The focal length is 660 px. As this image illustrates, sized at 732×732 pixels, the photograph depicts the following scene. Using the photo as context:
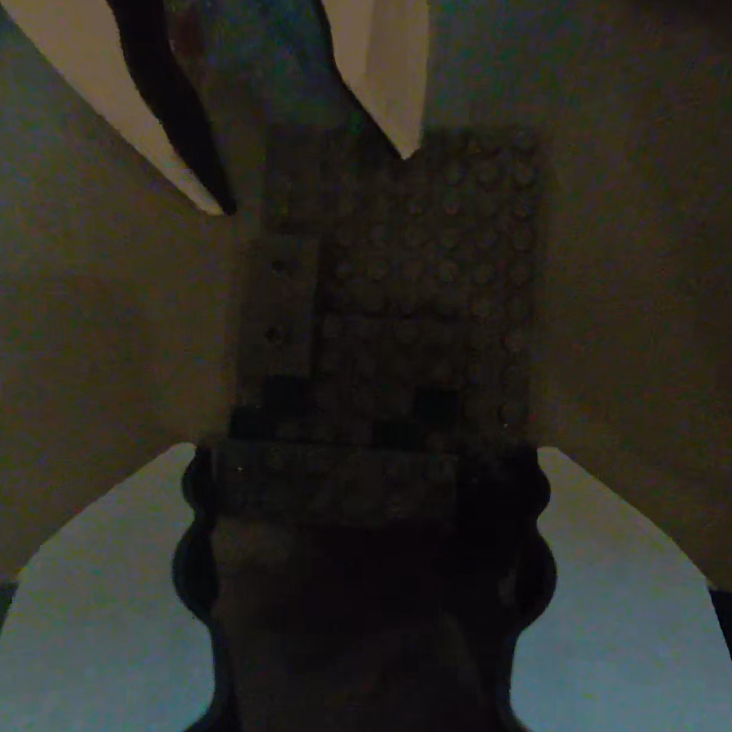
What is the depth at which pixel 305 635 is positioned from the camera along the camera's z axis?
137 millimetres

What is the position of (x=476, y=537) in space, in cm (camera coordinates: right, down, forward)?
(2.4, 3.9, 14.0)

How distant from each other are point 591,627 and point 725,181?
124mm

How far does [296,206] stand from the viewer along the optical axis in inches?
6.53

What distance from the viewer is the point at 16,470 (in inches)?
6.13

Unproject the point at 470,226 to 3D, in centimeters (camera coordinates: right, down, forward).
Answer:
(2.4, -3.0, 16.2)

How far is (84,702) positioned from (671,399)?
130 mm

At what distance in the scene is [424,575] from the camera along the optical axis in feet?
0.455

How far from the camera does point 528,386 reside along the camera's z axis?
0.487 ft

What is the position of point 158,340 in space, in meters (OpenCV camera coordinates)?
(-0.050, -0.004, 0.163)

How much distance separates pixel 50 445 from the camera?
157mm

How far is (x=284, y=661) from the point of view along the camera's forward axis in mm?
135

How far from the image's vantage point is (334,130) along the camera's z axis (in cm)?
17.3

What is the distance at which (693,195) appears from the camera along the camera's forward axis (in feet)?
0.533
